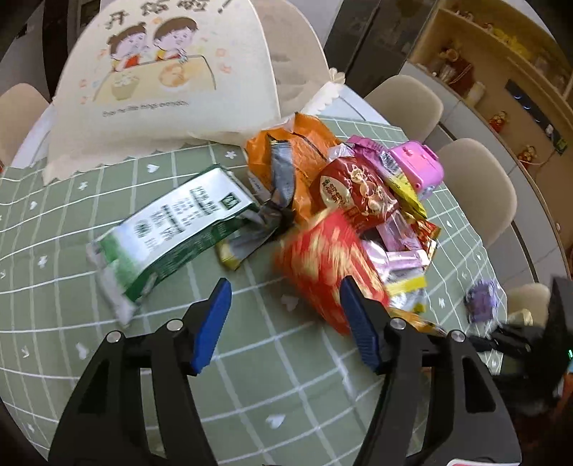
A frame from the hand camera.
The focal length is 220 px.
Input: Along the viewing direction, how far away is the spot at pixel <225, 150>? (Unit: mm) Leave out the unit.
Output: 258
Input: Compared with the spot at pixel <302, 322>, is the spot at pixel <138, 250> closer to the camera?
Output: yes
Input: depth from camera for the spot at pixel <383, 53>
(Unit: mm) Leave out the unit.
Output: 964
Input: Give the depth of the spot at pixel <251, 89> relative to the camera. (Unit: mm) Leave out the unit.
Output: 223
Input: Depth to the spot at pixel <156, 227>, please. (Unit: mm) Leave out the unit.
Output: 152
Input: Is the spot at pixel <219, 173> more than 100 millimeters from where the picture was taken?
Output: yes
